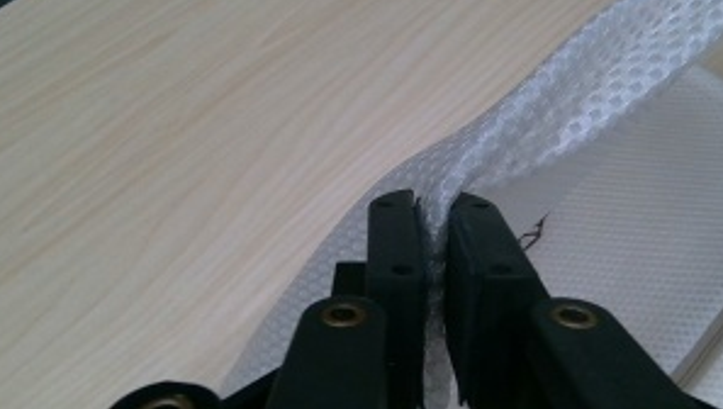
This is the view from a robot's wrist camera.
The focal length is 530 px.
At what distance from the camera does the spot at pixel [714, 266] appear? Around 24.6 centimeters
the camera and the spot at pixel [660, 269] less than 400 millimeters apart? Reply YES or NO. YES
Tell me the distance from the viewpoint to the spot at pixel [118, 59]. Around 36.1 centimeters
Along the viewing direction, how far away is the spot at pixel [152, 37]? Around 36.5 centimeters
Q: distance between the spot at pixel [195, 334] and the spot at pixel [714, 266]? Around 25.8 centimeters
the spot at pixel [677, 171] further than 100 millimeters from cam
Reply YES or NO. YES
